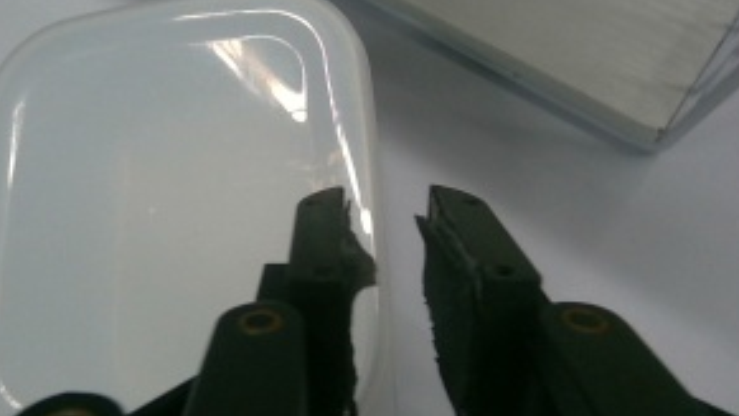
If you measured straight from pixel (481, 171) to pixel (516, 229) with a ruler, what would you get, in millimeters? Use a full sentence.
From pixel (481, 171) to pixel (516, 229) it is 24 mm.
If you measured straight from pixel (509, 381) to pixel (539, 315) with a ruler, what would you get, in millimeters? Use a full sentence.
From pixel (509, 381) to pixel (539, 315) it is 11 mm.
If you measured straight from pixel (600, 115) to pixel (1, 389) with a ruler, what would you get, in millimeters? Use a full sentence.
From pixel (600, 115) to pixel (1, 389) it is 191 mm.
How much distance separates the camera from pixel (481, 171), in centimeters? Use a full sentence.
Measured from the camera, pixel (481, 171) is 19.9 cm away.
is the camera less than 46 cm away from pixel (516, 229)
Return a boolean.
true
